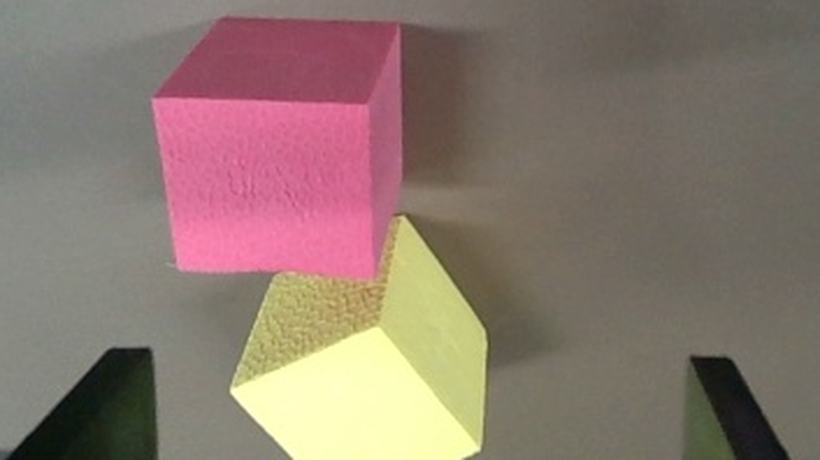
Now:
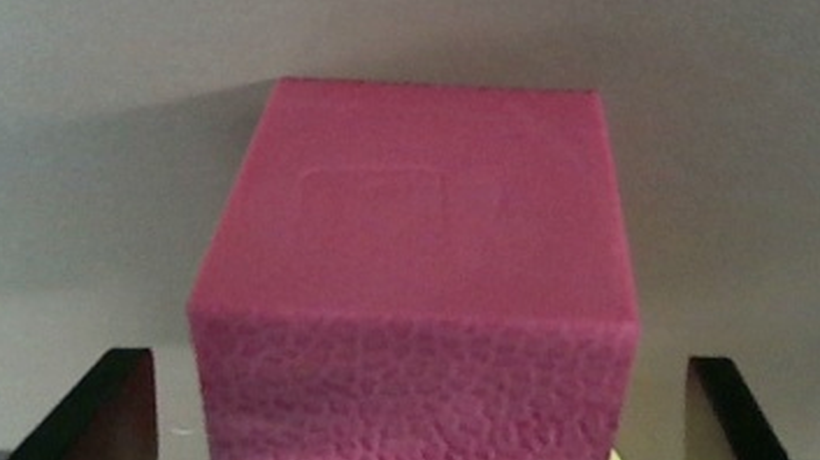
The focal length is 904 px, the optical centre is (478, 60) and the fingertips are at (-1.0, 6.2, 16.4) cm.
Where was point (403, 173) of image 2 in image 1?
[279, 54]
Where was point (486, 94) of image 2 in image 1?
[332, 23]
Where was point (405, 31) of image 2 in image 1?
out of view
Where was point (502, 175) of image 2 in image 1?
[329, 55]
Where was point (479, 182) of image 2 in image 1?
[316, 58]
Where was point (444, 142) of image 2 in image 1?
[304, 43]
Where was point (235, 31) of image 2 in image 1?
out of view
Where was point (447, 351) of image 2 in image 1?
[280, 123]
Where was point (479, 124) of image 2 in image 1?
[326, 36]
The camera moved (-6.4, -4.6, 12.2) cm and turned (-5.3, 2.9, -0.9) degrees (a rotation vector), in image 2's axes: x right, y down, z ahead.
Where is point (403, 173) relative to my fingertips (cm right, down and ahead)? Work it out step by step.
Same point in image 1: (279, 54)
Lens distortion: small
Corrected for the turn = (279, 54) rotated by (5.3, -2.9, 0.9) degrees = (230, -34)
Parallax in y = -34 - 173 = -207 px
Pixels from centre = -34 - 60 = -94 px
Depth = (focal length * move down - pixels from centre * move ahead) / parallax = (904 * (-4.6) - (-94) * 12.2) / (-207) = (-4158.4 - (-1146.8)) / (-207) = -3011.6 / (-207) = 14.5 cm
Right of the camera = (x - centre x) * depth / focal length = (403 - 478) * 14.5 / 904 = -1.2 cm
Down from the camera = (y - centre y) * depth / focal length = (173 - 60) * 14.5 / 904 = 1.8 cm
Offset = (right, down, depth) - fingertips = (-1.2, 1.8, 14.5) - (-1.0, 6.2, 16.4) = (-0.2, -4.4, -1.9) cm
Between the fingers? no
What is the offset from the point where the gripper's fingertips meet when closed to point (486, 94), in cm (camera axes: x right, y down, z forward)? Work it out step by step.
Same point in image 1: (332, 23)
Lens distortion: small
Corrected for the turn = (332, 23) rotated by (5.3, -2.9, 0.9) degrees = (284, -65)
Parallax in x = 284 - 486 = -202 px
Pixels from centre = 284 - 478 = -194 px
Depth = (focal length * move right - pixels from centre * move ahead) / parallax = (904 * (-6.4) - (-194) * 12.2) / (-202) = (-5785.6 - (-2366.8)) / (-202) = -3418.8 / (-202) = 16.9 cm
Right of the camera = (x - centre x) * depth / focal length = (486 - 478) * 16.9 / 904 = 0.1 cm
Down from the camera = (y - centre y) * depth / focal length = (94 - 60) * 16.9 / 904 = 0.6 cm
Offset = (right, down, depth) - fingertips = (0.1, 0.6, 16.9) - (-1.0, 6.2, 16.4) = (1.1, -5.6, 0.5) cm
Between the fingers? no
